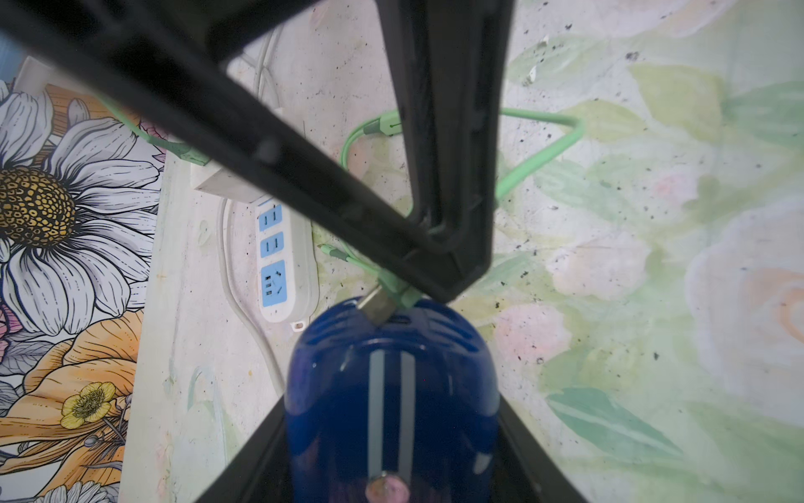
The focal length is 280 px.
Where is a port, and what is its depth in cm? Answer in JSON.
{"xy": [272, 273], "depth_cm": 26.0}
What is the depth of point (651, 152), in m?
0.147
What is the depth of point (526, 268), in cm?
17.3
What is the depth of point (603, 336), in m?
0.150
